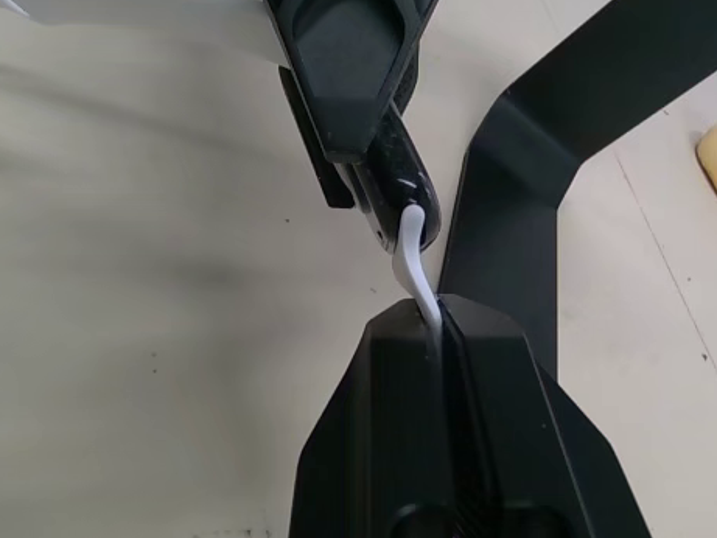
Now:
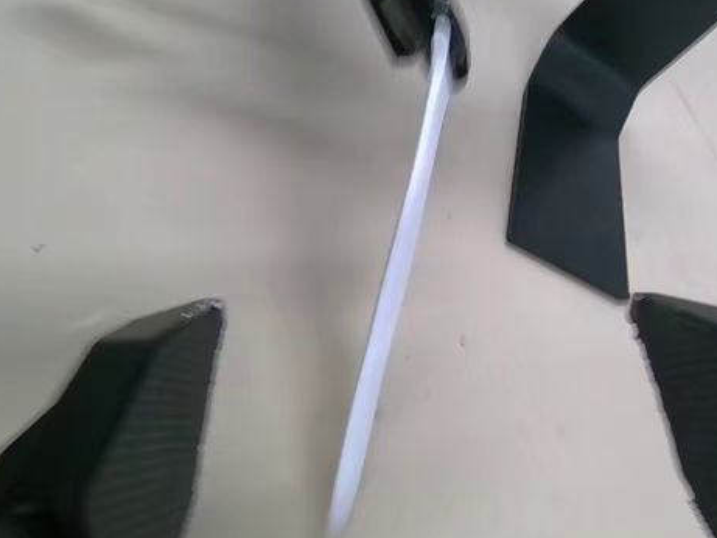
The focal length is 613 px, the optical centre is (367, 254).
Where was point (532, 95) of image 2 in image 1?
[473, 157]
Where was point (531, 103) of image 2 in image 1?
[471, 165]
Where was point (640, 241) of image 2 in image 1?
[572, 322]
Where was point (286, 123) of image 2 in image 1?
[194, 176]
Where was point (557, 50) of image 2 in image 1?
[502, 114]
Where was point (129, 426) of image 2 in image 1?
on the gripper
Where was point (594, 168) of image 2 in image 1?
[531, 241]
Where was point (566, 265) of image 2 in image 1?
hidden
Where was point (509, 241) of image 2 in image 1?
hidden
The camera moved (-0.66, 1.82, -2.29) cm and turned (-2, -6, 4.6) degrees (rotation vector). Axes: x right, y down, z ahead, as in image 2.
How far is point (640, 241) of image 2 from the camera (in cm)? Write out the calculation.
Match in image 1: (572, 322)
Lens distortion: small
With the camera's turn undone = (572, 322) rotated by (2, 6, -4.6) degrees = (650, 283)
Disparity in y = 283 − 241 = 42 px
Pixels from centre = 283 − 254 = 29 px
Depth = (focal length × move down − pixels from centre × move ahead) ÷ disparity = (613 × 1.82 − 29 × (-2.29)) ÷ 42 = (1115.66 − (-66.41)) ÷ 42 = 1182.07 ÷ 42 = 28.1 cm
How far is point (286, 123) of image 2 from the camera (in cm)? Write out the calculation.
Match in image 1: (194, 176)
Lens distortion: small
With the camera's turn undone = (194, 176) rotated by (2, 6, -4.6) degrees = (254, 168)
Disparity in y = 168 − 123 = 45 px
Pixels from centre = 168 − 254 = -86 px
Depth = (focal length × move down − pixels from centre × move ahead) ÷ disparity = (613 × 1.82 − (-86) × (-2.29)) ÷ 45 = (1115.66 − 196.94) ÷ 45 = 918.72 ÷ 45 = 20.4 cm
